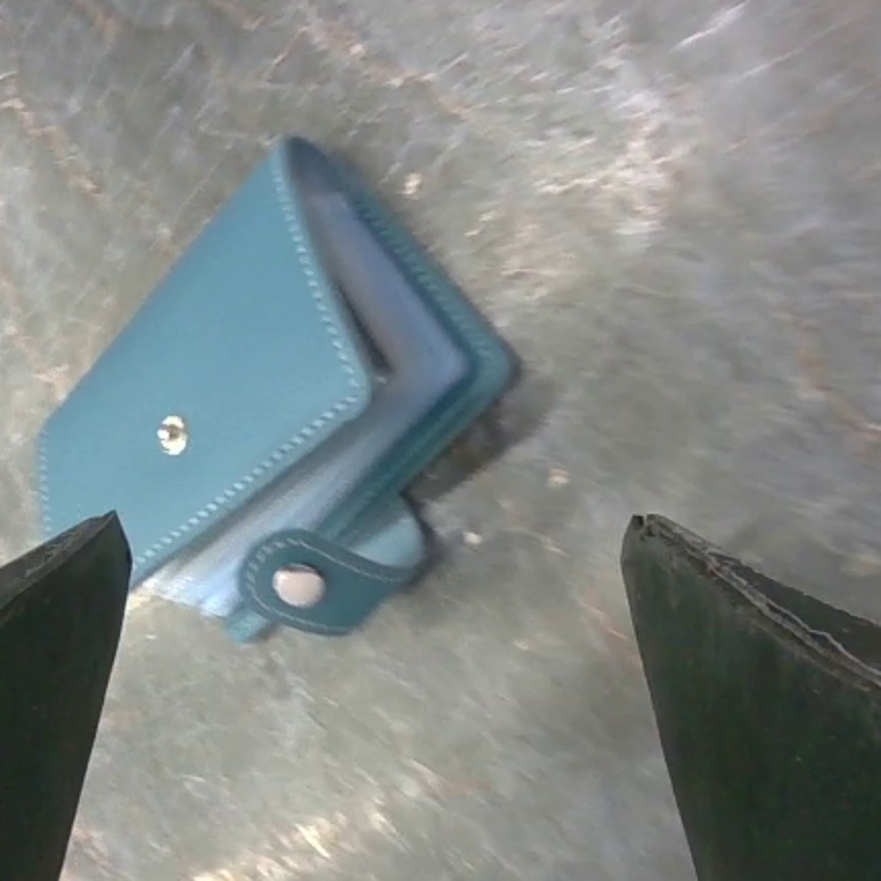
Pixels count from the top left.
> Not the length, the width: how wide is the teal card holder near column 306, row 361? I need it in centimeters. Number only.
8.9
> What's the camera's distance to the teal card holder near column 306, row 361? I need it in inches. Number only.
6.7
